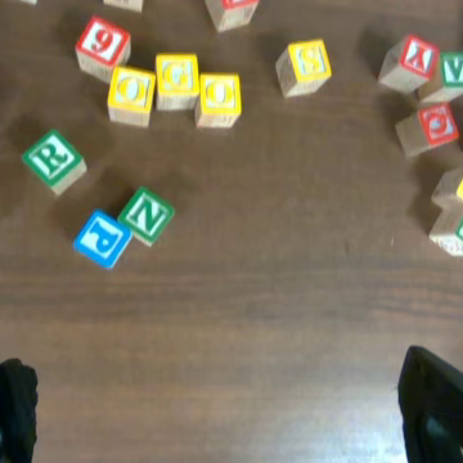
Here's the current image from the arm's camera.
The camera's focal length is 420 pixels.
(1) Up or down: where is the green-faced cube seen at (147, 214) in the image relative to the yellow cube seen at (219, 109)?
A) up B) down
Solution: B) down
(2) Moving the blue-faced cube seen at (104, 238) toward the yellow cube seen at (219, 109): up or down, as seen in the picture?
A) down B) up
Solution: B) up
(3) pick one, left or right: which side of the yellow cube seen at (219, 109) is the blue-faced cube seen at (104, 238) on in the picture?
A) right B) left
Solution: B) left
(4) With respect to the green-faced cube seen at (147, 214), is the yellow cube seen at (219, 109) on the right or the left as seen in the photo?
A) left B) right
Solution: B) right
